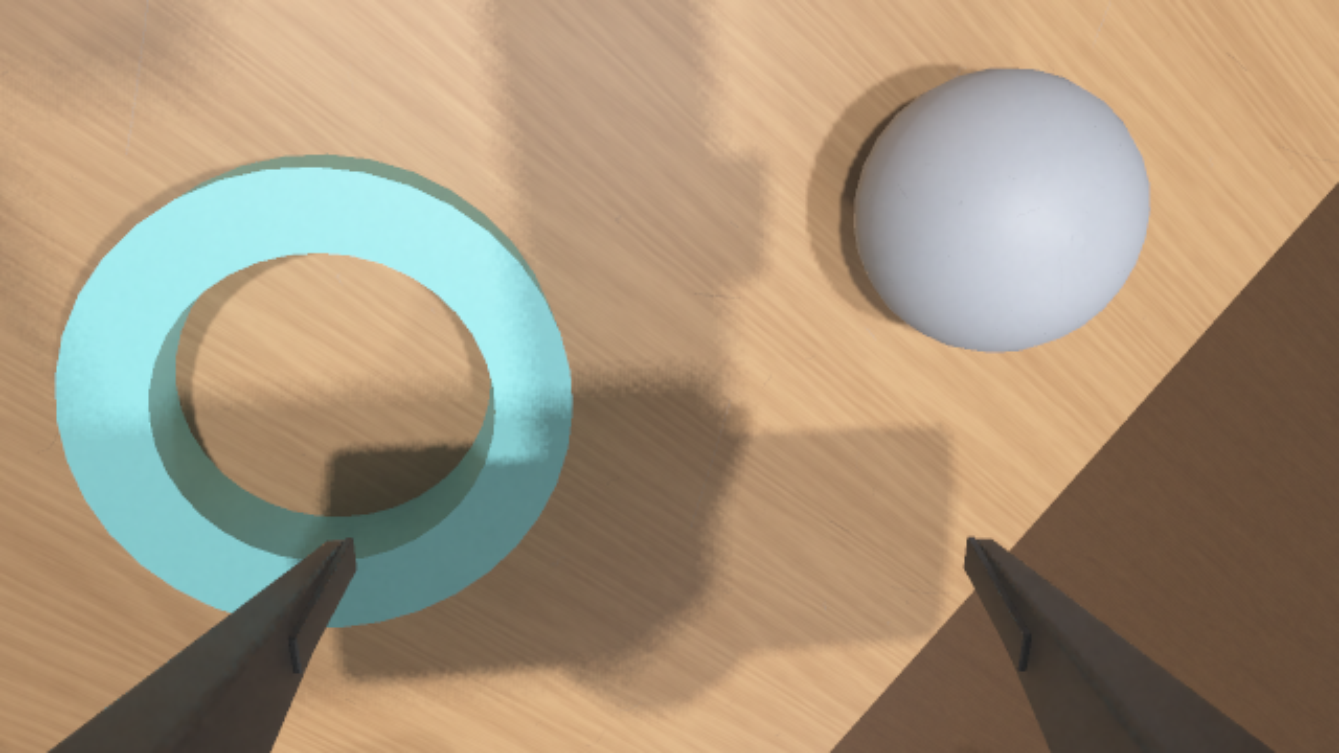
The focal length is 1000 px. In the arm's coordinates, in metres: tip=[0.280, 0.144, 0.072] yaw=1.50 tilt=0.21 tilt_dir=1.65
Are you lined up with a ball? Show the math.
Ball: pixel (1001, 210)
Where the gripper would land: (586, 373)
Offset right in the picture: about 0.080 m
Offset up in the picture: about 0.051 m
Picture right, in the arm's axes = (cos(yaw), sin(yaw)) = (cos(1.50), sin(1.50)) = (0.071, 0.997)
Picture up, in the arm's axes = (-sin(yaw), cos(yaw)) = (-0.997, 0.071)
Move = offset right * picture right + offset up * picture up = 0.080 * (0.071, 0.997) + 0.051 * (-0.997, 0.071) = (-0.045, 0.083) m
Goal = tip + move = (0.280, 0.144) + (-0.045, 0.083) = (0.235, 0.227) m
Distance to move = sqrt((-0.045)^2 + 0.083^2) = 0.094 m
Lined up (within 0.02 m)? 0.094 >= 0.02, so no
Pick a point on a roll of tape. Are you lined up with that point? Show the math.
Roll of tape: pixel (237, 528)
Where the gripper would land: (586, 373)
Offset right in the picture: about -0.087 m
Offset up in the picture: about -0.026 m
Picture right, in the arm's axes = (cos(yaw), sin(yaw)) = (cos(1.50), sin(1.50)) = (0.071, 0.997)
Picture up, in the arm's axes = (-sin(yaw), cos(yaw)) = (-0.997, 0.071)
Move = offset right * picture right + offset up * picture up = -0.087 * (0.071, 0.997) + (-0.026) * (-0.997, 0.071) = (0.020, -0.089) m
Goal = tip + move = (0.280, 0.144) + (0.020, -0.089) = (0.300, 0.055) m
Distance to move = sqrt(0.020^2 + (-0.089)^2) = 0.091 m
Lined up (within 0.02 m)? 0.091 >= 0.02, so no
